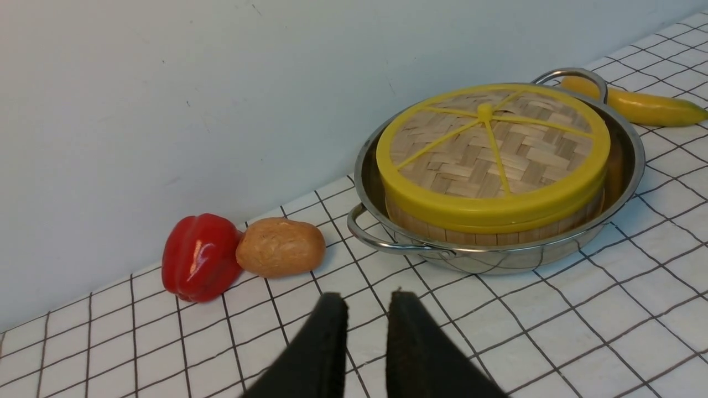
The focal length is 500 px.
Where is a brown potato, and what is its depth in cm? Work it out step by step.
Position in the image: (281, 246)
Endpoints: (237, 247), (324, 247)
Apparent span = 324 - 237 = 87 px
True span ≈ 8.9 cm
Distance = focal length · true span / apparent span = 500 · 8.9 / 87 = 51.1 cm
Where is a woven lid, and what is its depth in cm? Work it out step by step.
Position in the image: (493, 152)
Endpoints: (377, 163), (609, 147)
Apparent span = √((609 - 377)² + (163 - 147)²) = 233 px
True span ≈ 21.5 cm
Distance = focal length · true span / apparent span = 500 · 21.5 / 233 = 46.1 cm
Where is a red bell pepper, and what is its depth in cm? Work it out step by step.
Position in the image: (202, 270)
Endpoints: (202, 214), (202, 302)
Apparent span = 302 - 214 = 88 px
True span ≈ 8.9 cm
Distance = focal length · true span / apparent span = 500 · 8.9 / 88 = 50.6 cm
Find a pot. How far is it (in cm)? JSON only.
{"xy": [510, 258], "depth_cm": 42.9}
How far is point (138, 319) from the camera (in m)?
0.523
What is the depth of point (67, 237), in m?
0.532
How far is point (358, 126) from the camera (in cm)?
61.7
